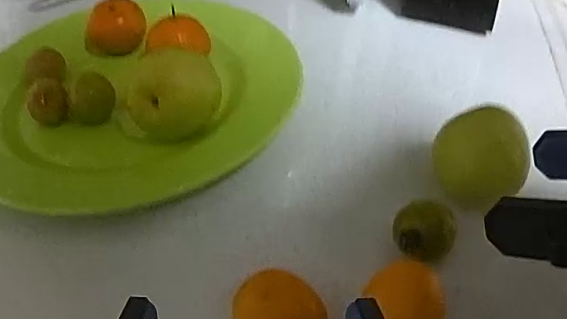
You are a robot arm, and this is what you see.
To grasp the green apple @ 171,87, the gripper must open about 2 in.
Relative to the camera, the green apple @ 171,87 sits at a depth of 9 in.
